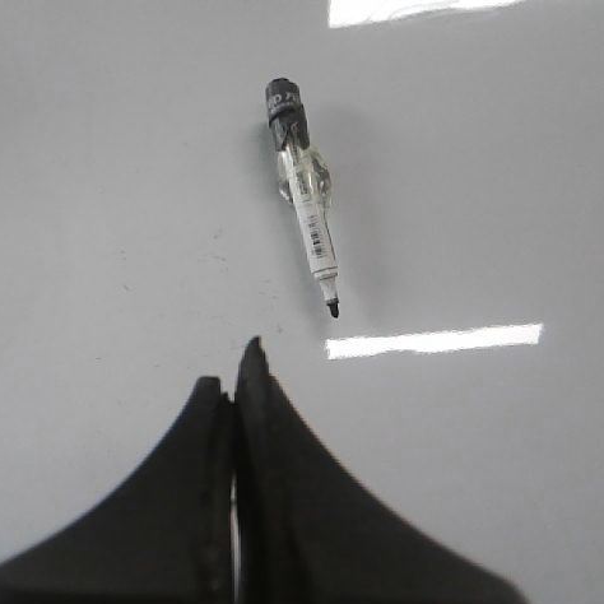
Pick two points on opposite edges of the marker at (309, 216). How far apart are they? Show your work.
Actual span ≈ 12.0 cm
Opposite edges: (288, 80), (322, 294)
Apparent span = √((322 - 288)² + (294 - 80)²) = 217 px
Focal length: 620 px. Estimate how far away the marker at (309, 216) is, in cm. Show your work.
Distance = focal length × actual span / apparent span = 620 × 12.0 / 217 = 34.3 cm
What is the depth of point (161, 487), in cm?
7.7
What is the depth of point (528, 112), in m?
0.36
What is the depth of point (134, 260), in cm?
36.5
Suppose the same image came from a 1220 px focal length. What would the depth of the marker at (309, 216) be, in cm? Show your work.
Distance = focal length × actual span / apparent span = 1220 × 12.0 / 217 = 67.5 cm
